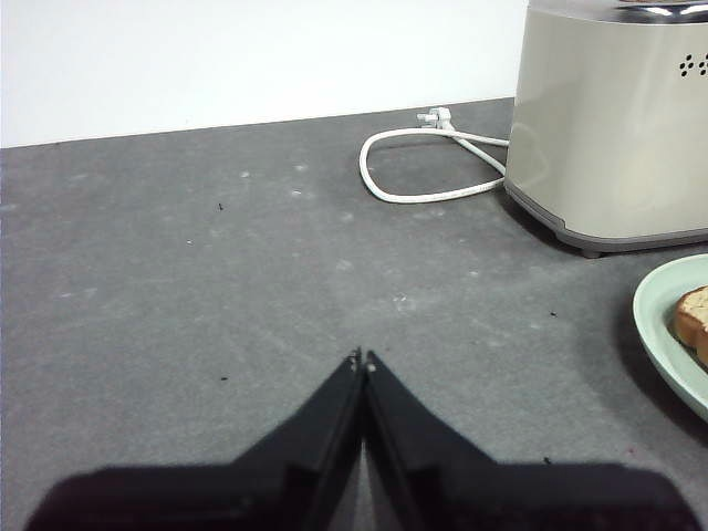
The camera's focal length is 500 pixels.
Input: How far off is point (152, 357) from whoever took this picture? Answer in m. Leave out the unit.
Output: 0.316
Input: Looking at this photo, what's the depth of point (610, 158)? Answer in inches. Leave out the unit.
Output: 13.8
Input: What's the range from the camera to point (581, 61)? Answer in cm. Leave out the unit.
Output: 34.3
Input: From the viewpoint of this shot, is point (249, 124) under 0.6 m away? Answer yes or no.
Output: No.
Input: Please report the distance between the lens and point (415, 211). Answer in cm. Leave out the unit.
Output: 48.0
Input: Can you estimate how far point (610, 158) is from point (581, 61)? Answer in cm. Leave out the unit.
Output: 6.9
